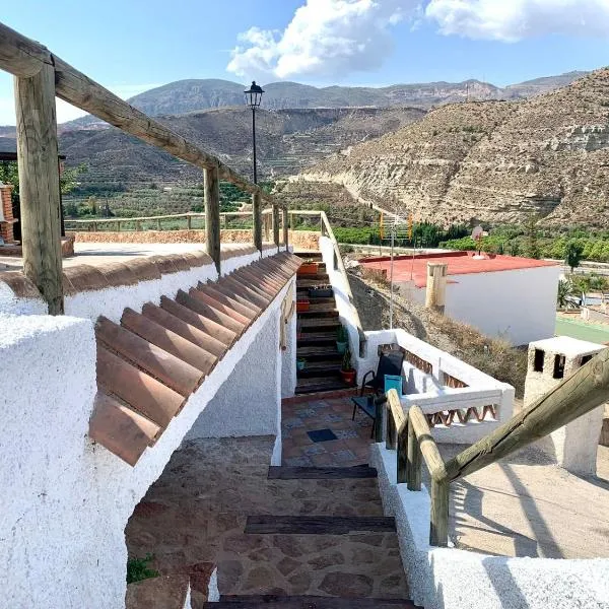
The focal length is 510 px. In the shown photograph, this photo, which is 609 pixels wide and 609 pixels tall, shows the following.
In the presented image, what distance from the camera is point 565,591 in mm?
1949

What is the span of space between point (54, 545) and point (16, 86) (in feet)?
3.89

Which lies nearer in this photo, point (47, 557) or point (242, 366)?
point (47, 557)

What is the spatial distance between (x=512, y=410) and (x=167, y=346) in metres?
5.71

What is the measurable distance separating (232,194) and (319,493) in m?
35.1

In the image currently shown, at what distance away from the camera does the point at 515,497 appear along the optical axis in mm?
5328

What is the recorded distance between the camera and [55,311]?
1483mm

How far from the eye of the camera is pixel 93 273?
1882 mm

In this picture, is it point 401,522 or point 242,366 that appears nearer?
point 401,522

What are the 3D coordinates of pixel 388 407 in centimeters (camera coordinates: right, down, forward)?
(82, 101, 500)

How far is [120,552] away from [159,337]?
2.51 ft

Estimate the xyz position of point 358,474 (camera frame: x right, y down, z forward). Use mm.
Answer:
(559, 1750, 5266)

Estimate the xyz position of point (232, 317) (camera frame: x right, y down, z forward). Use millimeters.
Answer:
(-416, 74, 2977)

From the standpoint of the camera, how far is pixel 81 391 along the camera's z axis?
1.33 metres

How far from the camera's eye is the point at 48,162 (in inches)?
57.4

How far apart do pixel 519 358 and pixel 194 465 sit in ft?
29.6

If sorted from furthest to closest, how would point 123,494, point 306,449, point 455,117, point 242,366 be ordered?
1. point 455,117
2. point 306,449
3. point 242,366
4. point 123,494

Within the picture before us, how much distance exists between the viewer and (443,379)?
24.0ft

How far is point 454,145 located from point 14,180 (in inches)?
2083

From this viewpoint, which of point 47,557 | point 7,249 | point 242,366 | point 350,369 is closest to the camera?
point 47,557

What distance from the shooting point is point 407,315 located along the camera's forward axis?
13383 mm

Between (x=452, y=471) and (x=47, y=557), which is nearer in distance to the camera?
(x=47, y=557)

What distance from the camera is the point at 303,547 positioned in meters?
3.90
